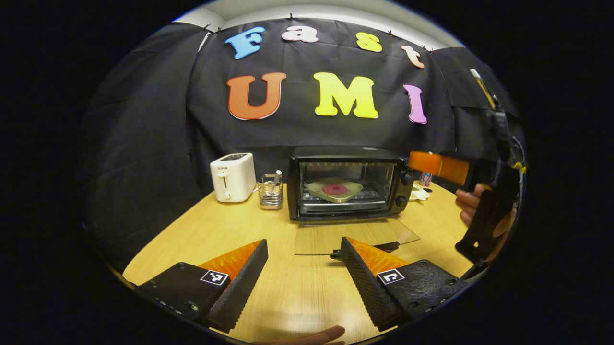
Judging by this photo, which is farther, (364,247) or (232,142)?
(232,142)

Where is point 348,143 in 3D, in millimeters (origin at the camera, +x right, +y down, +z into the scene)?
(209, -172, 710)

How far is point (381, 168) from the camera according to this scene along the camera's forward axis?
412 mm

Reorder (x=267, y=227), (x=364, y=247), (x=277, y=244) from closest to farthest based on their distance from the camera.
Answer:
(x=364, y=247) → (x=277, y=244) → (x=267, y=227)

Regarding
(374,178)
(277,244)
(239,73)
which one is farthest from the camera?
(239,73)

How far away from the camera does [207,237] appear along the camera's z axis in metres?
0.28

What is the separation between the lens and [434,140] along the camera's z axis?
0.70 meters

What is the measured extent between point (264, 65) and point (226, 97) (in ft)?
0.91

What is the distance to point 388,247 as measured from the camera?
0.23 metres

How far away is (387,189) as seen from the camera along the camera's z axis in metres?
0.37

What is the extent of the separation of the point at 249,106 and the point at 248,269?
74.8 centimetres

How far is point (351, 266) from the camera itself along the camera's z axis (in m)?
0.10

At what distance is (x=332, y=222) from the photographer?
382mm

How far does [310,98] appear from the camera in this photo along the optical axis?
65.1 centimetres

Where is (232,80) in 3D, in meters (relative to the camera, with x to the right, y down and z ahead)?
(-0.378, -0.554, 0.580)

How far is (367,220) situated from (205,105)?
0.90m

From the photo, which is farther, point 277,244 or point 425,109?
point 425,109

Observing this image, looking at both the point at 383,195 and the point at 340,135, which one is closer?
the point at 383,195

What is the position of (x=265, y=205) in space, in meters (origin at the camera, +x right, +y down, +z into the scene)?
(-0.122, 0.106, 0.448)

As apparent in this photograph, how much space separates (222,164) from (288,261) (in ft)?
1.23

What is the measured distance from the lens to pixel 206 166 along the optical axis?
2.305 feet

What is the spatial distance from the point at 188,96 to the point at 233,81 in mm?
277

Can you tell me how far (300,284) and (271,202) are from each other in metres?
0.30
